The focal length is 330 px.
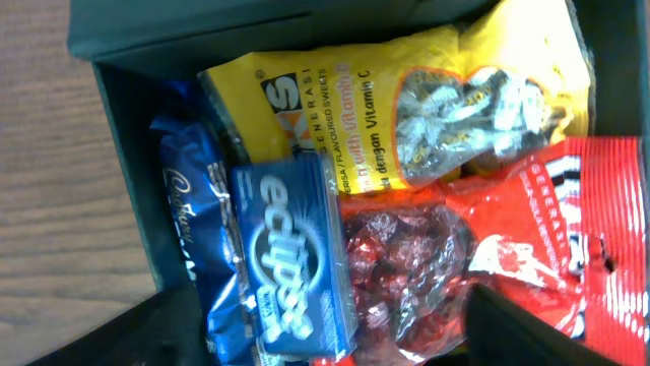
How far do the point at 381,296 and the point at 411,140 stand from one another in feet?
0.220

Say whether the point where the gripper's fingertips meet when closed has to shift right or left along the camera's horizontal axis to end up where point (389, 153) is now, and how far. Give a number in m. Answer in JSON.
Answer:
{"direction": "right", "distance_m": 0.026}

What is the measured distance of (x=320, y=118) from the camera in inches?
5.25

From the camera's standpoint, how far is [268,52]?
13.6 centimetres

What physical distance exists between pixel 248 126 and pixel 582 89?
0.452ft

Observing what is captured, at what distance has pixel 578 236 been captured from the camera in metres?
0.136

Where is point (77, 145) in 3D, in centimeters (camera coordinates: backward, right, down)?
(-19.0, -14.6, -2.2)

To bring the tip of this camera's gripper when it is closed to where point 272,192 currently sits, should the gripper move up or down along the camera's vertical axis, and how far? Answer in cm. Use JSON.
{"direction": "up", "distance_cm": 3.0}

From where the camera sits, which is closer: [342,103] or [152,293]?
[342,103]

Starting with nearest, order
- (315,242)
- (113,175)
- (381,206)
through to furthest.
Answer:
1. (315,242)
2. (381,206)
3. (113,175)

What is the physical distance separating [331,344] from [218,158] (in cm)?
8.1

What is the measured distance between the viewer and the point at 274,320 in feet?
0.415

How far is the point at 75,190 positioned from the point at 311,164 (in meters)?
0.165

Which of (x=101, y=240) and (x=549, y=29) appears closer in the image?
(x=549, y=29)

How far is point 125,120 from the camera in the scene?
0.117 m

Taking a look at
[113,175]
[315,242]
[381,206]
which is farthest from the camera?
[113,175]

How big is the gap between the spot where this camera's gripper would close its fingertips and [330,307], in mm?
27

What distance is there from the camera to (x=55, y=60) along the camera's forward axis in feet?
0.601

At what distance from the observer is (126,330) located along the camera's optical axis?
0.066 metres

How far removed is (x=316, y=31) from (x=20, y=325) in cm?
25.1

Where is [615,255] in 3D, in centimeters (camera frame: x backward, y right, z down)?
(-13.3, 11.7, 2.9)

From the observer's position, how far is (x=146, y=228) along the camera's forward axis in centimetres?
11.9

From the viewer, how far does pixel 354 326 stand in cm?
13.1

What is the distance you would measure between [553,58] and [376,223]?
9.6 centimetres

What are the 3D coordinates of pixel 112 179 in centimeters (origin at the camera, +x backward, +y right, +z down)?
(-19.4, -12.8, -0.2)

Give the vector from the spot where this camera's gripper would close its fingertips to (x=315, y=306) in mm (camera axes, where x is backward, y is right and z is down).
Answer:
(-26, -4, 11)

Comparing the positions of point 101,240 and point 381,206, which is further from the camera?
point 101,240
